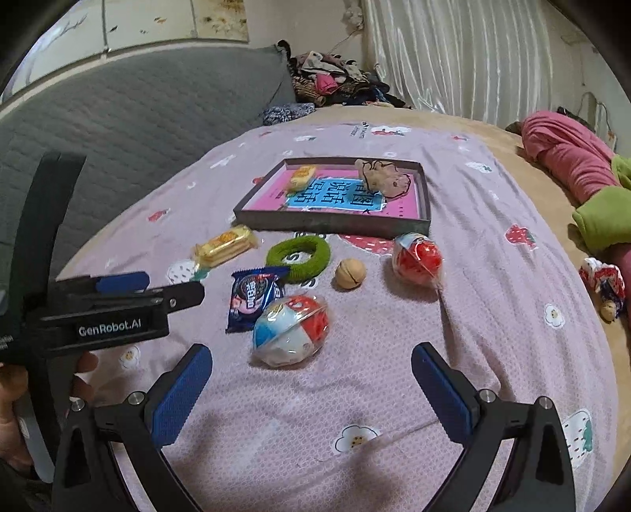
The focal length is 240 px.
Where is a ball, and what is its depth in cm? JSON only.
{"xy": [351, 271], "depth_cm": 24.0}
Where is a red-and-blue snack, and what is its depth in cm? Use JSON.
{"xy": [257, 286], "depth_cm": 24.3}
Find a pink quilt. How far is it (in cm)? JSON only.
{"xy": [266, 440], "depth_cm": 14.8}
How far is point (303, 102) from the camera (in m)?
1.50
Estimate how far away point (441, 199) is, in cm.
36.6
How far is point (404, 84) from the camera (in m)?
1.68
